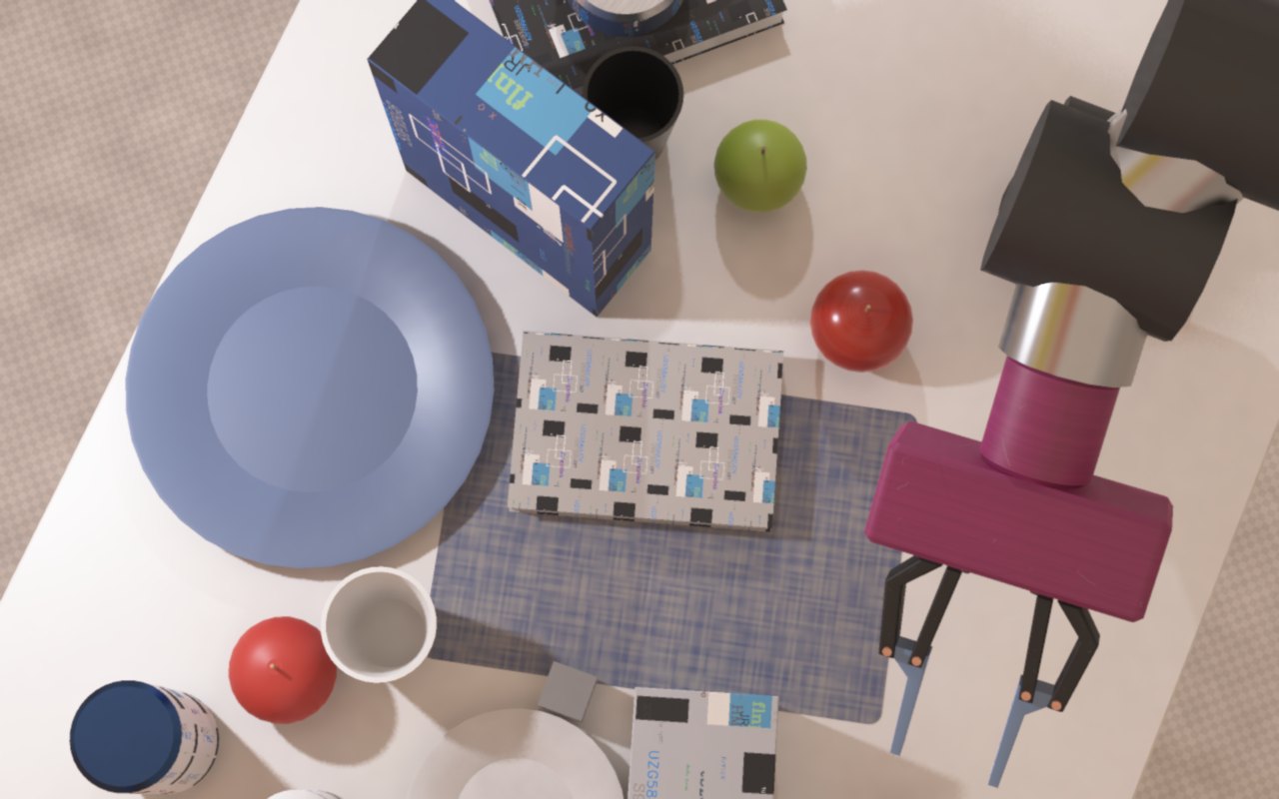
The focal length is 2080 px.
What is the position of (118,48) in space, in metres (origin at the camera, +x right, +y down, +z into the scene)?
(-0.606, -0.408, 2.419)

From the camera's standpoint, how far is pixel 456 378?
137.1 cm

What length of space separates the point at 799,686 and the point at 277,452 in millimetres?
374

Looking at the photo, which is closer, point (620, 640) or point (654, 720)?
point (654, 720)

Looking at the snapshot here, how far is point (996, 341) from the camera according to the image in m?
1.390

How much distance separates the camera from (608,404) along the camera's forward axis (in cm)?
136.0

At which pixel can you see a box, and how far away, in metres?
(517, 150), 1.186 metres

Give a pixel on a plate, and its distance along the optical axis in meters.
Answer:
[309, 387], 1.377 meters

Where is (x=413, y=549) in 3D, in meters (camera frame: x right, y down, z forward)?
(-0.148, 0.098, 1.362)

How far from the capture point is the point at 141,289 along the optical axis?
236.4 cm

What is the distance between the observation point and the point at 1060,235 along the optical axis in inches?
36.49

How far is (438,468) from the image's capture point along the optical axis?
1.358 metres

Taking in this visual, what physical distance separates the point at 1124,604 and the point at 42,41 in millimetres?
1792

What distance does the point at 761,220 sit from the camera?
1.405 meters

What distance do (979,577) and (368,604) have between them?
1.306 feet

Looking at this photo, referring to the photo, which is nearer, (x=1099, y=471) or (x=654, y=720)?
(x=654, y=720)

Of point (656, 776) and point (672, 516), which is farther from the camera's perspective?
point (672, 516)

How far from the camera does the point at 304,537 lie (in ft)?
4.426
